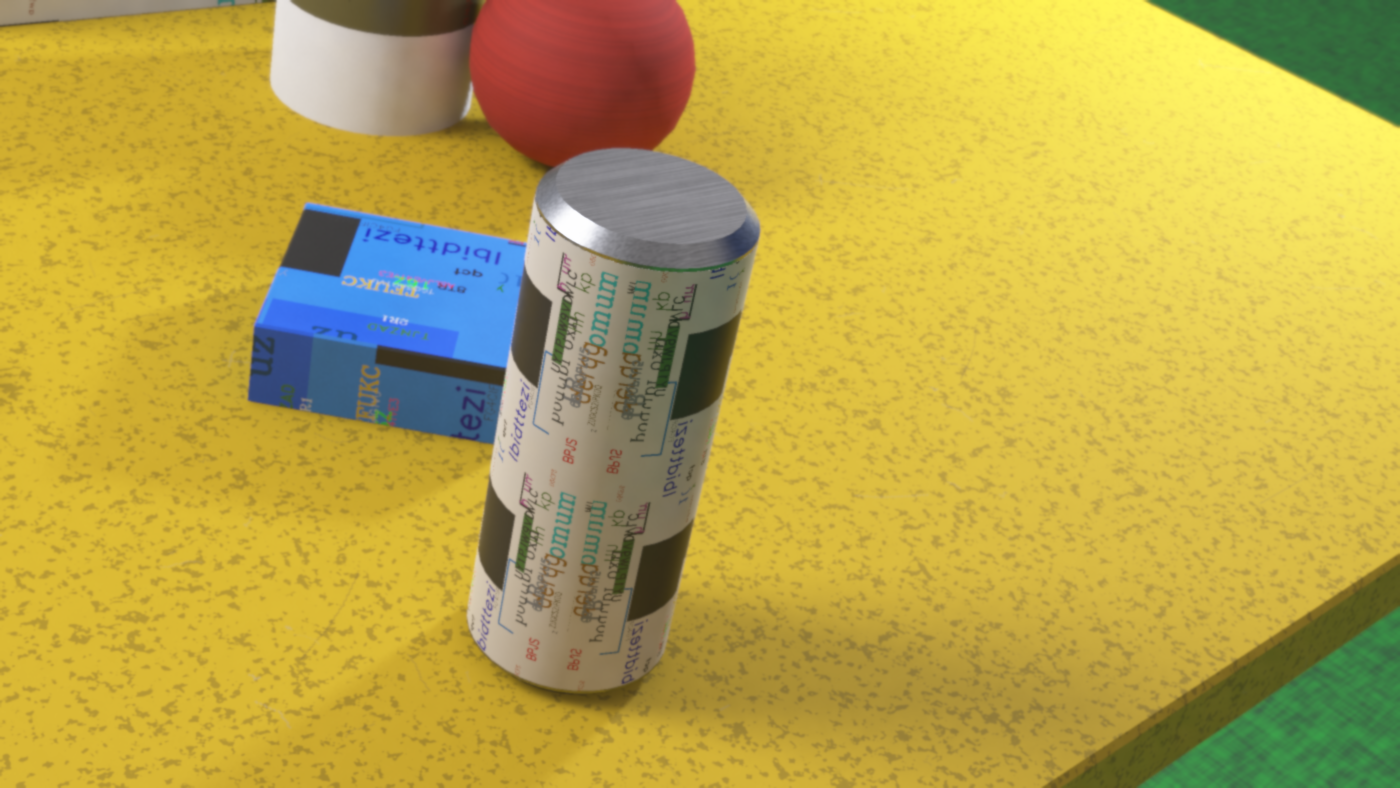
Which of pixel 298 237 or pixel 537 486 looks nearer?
pixel 537 486

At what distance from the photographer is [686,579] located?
23.45 inches

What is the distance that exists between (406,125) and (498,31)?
5.9cm

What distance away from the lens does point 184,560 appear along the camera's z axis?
0.562 meters

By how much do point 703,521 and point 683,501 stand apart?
0.100m

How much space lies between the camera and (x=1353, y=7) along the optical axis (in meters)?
3.518

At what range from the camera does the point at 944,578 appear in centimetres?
61.9

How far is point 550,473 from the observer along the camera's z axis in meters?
0.508

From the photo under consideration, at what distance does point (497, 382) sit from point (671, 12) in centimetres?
19.9

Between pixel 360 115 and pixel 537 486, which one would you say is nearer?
pixel 537 486

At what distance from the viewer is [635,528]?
0.515 metres

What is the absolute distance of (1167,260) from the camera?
81.9 cm

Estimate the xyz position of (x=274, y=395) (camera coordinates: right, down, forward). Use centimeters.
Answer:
(-12.5, 0.0, 62.6)

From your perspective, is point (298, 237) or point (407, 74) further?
point (407, 74)

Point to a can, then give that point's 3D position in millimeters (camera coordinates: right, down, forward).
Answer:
(608, 415), at (-21, 5, 495)

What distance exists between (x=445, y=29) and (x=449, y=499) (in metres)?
0.233

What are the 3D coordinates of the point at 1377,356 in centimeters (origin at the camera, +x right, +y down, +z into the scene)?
(25.0, -1.4, 78.5)

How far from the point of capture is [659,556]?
20.69 inches
